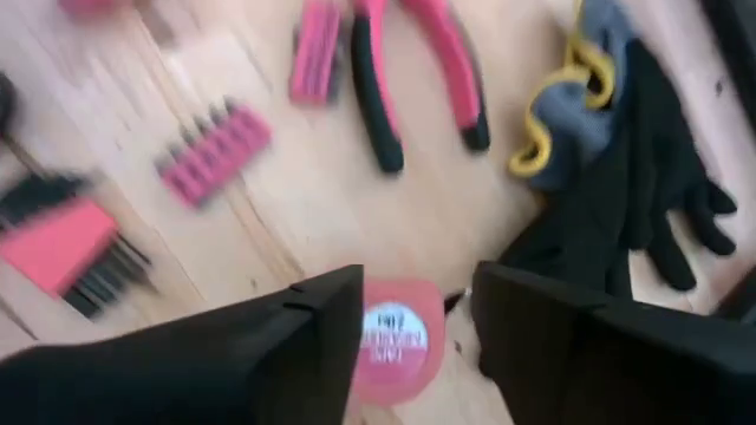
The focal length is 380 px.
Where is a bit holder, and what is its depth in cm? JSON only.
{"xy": [213, 154], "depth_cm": 16.7}
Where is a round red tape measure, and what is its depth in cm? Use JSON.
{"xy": [396, 337], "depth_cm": 18.1}
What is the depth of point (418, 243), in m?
0.21
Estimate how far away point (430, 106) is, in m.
0.21
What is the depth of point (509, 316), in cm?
8.4
